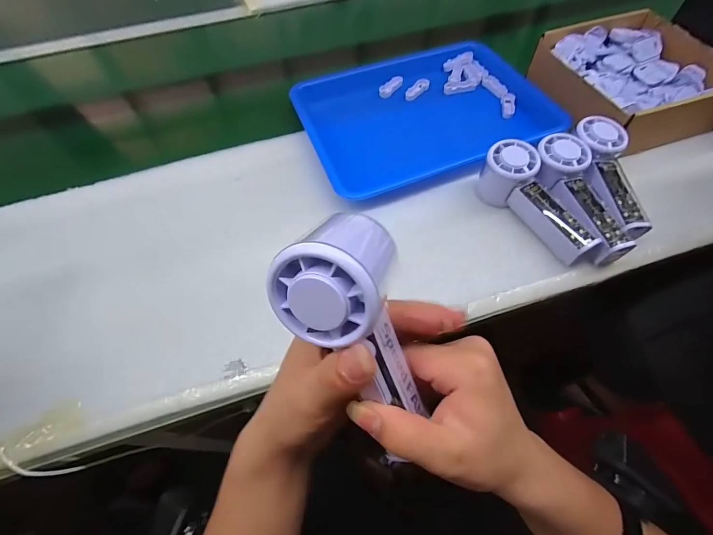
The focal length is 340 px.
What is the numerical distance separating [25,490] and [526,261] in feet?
3.055

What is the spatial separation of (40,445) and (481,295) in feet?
1.438

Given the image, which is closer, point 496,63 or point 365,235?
point 365,235

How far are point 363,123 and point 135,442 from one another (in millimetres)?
501

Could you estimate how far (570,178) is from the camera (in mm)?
389

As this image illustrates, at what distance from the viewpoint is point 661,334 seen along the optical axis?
1.532ft

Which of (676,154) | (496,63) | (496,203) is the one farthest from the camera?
(496,63)

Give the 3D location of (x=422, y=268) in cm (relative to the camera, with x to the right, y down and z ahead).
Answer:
(7.5, 0.1, 39.1)

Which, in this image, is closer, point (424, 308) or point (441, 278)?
point (424, 308)

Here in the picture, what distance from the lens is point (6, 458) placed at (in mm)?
292

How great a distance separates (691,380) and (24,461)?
0.725 metres

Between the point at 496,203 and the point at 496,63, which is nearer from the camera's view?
the point at 496,203

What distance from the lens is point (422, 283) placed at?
1.229 ft

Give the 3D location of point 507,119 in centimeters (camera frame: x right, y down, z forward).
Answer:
(22.1, -21.7, 50.2)

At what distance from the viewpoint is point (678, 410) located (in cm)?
46.2

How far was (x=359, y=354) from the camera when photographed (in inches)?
6.54

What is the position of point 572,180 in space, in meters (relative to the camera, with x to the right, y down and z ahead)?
(0.245, -0.098, 0.387)

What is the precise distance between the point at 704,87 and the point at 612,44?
0.452 feet

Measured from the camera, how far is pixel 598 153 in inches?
15.65

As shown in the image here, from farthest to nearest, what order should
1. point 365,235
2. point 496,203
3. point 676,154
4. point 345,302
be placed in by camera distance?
point 676,154
point 496,203
point 365,235
point 345,302

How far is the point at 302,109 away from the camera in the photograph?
1.617 ft

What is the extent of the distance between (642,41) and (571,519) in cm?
63.9

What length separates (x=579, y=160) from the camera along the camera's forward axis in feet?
1.261
